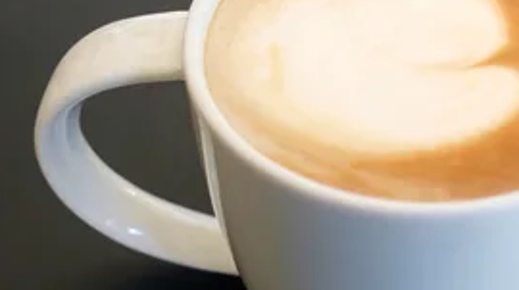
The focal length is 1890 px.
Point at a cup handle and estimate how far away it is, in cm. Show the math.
Position in the image: (95, 175)
Endpoints: (91, 33), (158, 258)
Size in pixels = sqrt((158 - 91)^2 + (258 - 33)^2) = 235 px
Real size: about 4.6 cm
Distance = focal length * real size / size in pixels = 1890 * 4.6 / 235 = 37.0 cm
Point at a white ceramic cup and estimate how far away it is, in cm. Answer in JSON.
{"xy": [366, 250], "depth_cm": 32.1}
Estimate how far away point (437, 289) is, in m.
0.33
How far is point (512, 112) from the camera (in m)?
0.34
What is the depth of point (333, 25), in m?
0.36
